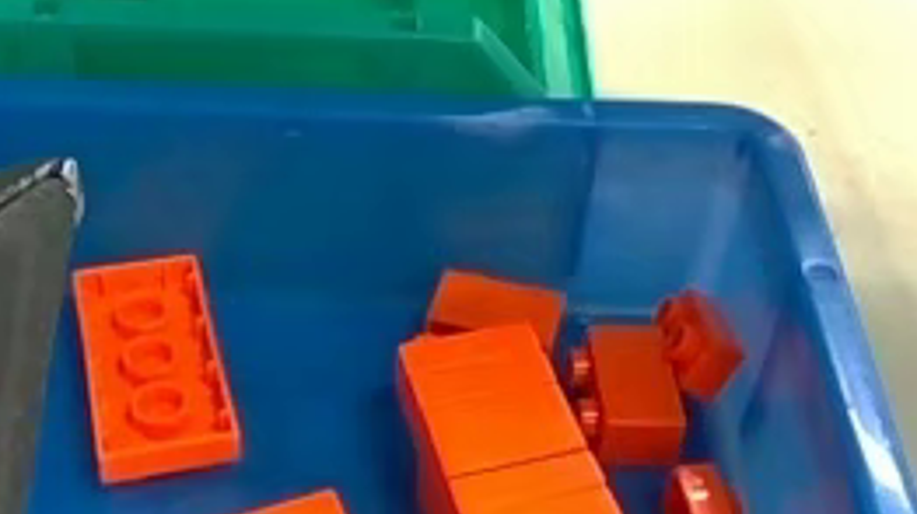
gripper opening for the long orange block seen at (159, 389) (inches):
1.1
